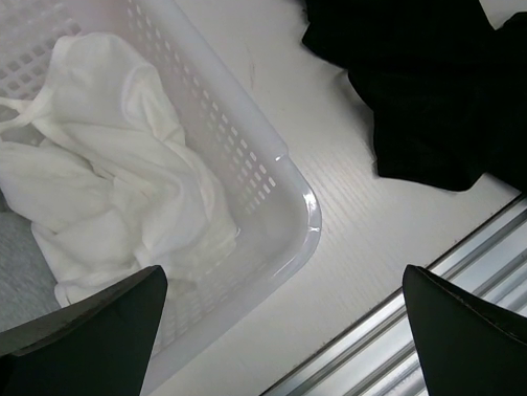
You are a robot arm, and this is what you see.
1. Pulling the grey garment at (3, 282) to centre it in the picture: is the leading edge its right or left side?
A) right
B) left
A
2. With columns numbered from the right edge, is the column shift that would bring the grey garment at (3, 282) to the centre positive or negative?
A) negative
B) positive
A
